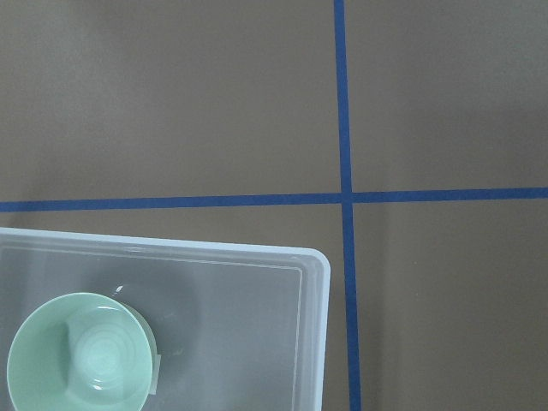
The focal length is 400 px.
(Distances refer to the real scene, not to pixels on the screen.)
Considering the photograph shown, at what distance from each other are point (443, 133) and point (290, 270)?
0.193 m

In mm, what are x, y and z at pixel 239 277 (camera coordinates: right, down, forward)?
(-32, 64, 367)

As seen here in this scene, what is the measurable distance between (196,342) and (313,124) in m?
0.230

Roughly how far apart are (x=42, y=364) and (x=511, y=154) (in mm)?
466

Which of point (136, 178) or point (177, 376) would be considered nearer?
point (177, 376)

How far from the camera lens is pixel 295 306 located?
0.361 metres

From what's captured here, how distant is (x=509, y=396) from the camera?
343 mm

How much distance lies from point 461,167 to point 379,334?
0.171m

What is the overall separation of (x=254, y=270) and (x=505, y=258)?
0.227m

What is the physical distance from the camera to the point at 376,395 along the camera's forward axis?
34.9 cm

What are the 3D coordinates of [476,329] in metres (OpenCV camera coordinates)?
(0.179, 0.107, 0.352)

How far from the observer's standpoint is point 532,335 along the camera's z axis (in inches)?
13.72

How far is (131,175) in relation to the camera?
385 millimetres

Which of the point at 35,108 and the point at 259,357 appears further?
the point at 35,108

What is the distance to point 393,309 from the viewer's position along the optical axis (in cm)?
35.8

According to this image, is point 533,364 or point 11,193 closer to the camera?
point 533,364

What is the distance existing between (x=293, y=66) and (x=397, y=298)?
24.1cm

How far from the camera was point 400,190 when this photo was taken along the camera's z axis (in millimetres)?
370

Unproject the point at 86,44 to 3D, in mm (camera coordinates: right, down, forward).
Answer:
(-191, -166, 404)

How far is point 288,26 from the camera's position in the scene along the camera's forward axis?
1.296ft

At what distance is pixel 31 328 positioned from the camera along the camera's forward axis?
34.3 cm
